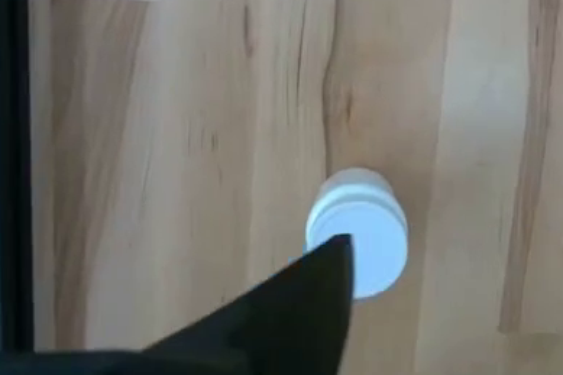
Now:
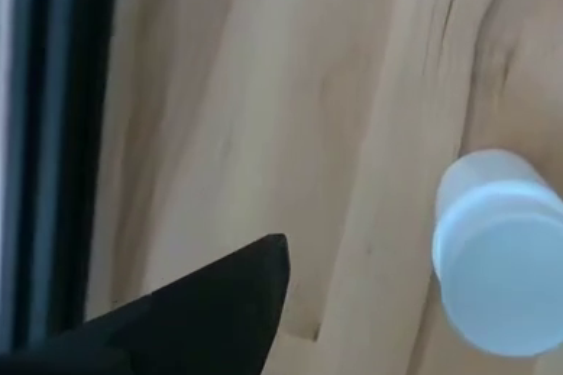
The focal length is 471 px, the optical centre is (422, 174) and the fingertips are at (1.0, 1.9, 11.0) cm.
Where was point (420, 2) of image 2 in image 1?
[276, 71]
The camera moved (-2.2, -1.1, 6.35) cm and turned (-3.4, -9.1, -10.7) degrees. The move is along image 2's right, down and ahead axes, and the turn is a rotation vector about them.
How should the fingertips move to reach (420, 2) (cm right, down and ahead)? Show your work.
In image 1: (276, 71)
Lens distortion: small
With the camera's turn undone = (276, 71) rotated by (3.4, 9.1, 10.7) degrees = (376, 27)
Disparity in x = 376 − 420 = -44 px
Pixels from centre = 376 − 422 = -46 px
Depth = (focal length × move right − pixels from centre × move ahead) / disparity = (471 × (-2.2) − (-46) × 6.35) / (-44) = (-1036.2 − (-292.1)) / (-44) = -744.1 / (-44) = 16.9 cm
Right of the camera = (x − centre x) × depth / focal length = (420 − 422) × 16.9 / 471 = -0.1 cm
Down from the camera = (y − centre y) × depth / focal length = (2 − 174) × 16.9 / 471 = -6.2 cm
Offset = (right, down, depth) − fingertips = (-0.1, -6.2, 16.9) − (1.0, 1.9, 11.0) = (-1.1, -8.1, 5.9) cm
Would closing now pinch that exact spot? no
